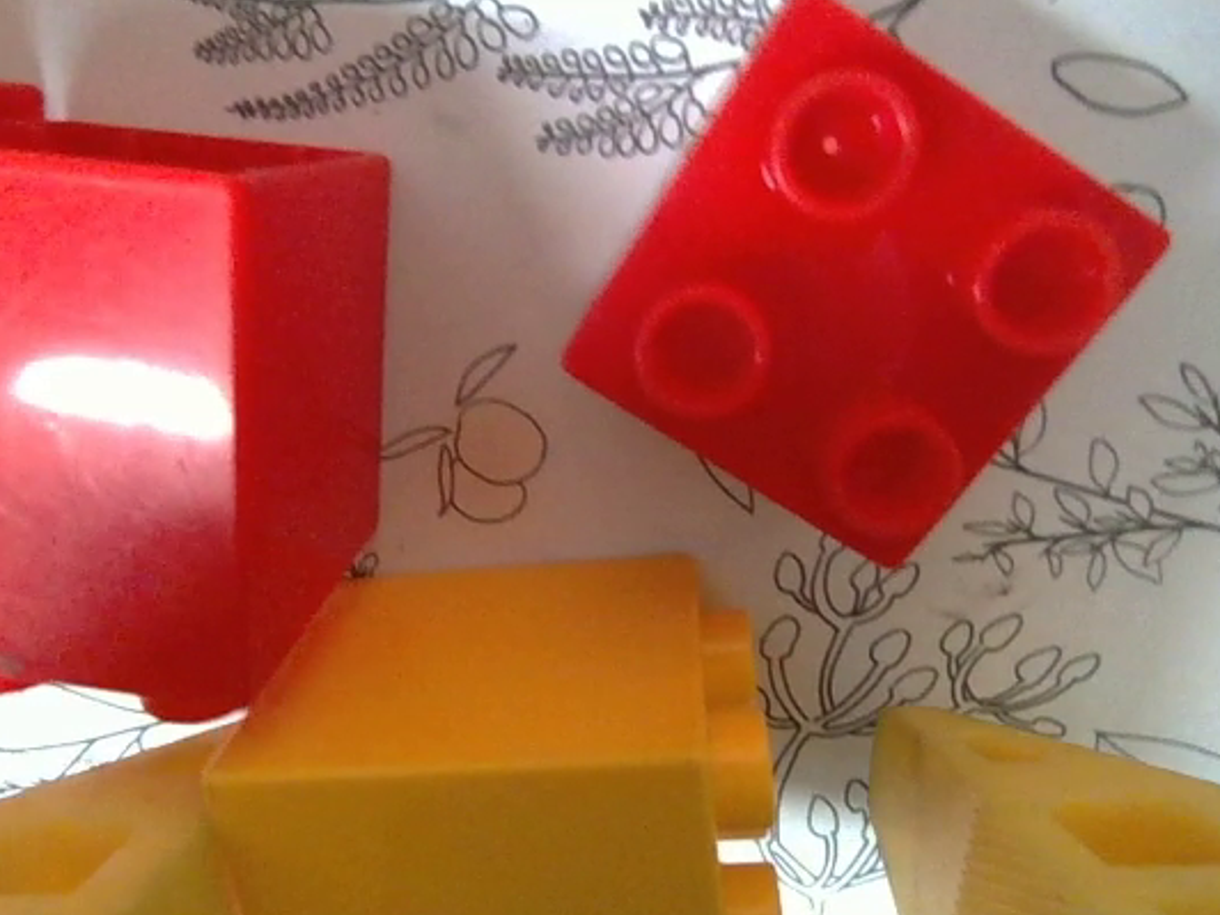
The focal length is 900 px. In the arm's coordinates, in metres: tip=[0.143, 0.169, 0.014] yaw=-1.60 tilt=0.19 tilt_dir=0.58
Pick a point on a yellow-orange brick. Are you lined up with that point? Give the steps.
Yellow-orange brick: pixel (473, 769)
Going straight down, the gripper lands at: (593, 753)
Gap right in the image ≈ -0.006 m
Gap up in the image ≈ 0.017 m
Image right, in the arm's axes = (cos(yaw), sin(yaw)) = (cos(-1.60), sin(-1.60)) = (-0.029, -1.000)
Image up, in the arm's axes = (-sin(yaw), cos(yaw)) = (1.000, -0.029)
Move = gap right × image right + gap up × image up = -0.006 × (-0.029, -1.000) + 0.017 × (1.000, -0.029) = (0.017, 0.006) m
Target = tip + move = (0.143, 0.169) + (0.017, 0.006) = (0.160, 0.175) m
Length of the move = √(0.017² + 0.006²) = 0.018 m
Lined up (within 0.02 m)? 0.018 < 0.02, so yes
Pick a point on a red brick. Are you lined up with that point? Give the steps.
Red brick: pixel (97, 416)
Going straight down, the gripper lands at: (593, 753)
Gap right in the image ≈ -0.030 m
Gap up in the image ≈ 0.044 m
Image right, in the arm's axes = (cos(yaw), sin(yaw)) = (cos(-1.60), sin(-1.60)) = (-0.029, -1.000)
Image up, in the arm's axes = (-sin(yaw), cos(yaw)) = (1.000, -0.029)
Move = gap right × image right + gap up × image up = -0.030 × (-0.029, -1.000) + 0.044 × (1.000, -0.029) = (0.045, 0.029) m
Target = tip + move = (0.143, 0.169) + (0.045, 0.029) = (0.188, 0.198) m
Length of the move = √(0.045² + 0.029²) = 0.054 m
Lined up (within 0.02 m)? 0.054 ≥ 0.02, so no
